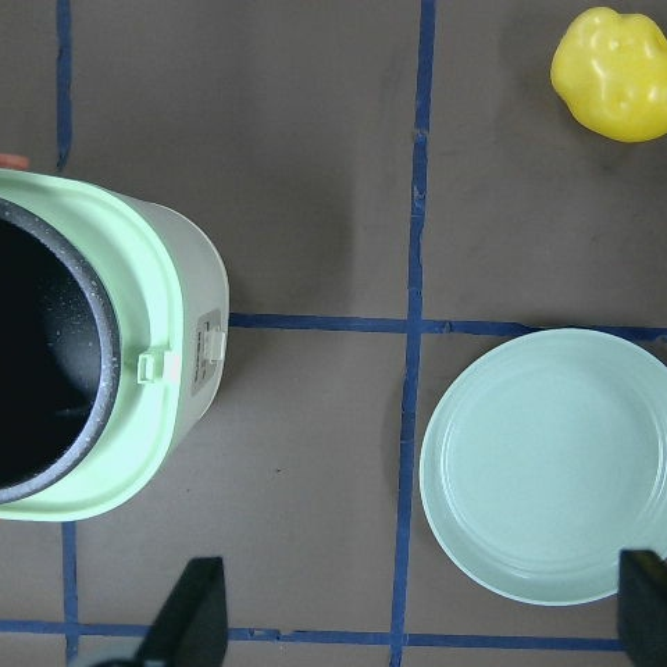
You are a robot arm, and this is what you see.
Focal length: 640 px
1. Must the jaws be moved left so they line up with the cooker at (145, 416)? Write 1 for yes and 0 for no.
1
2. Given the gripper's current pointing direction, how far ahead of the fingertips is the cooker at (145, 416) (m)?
Around 0.138 m
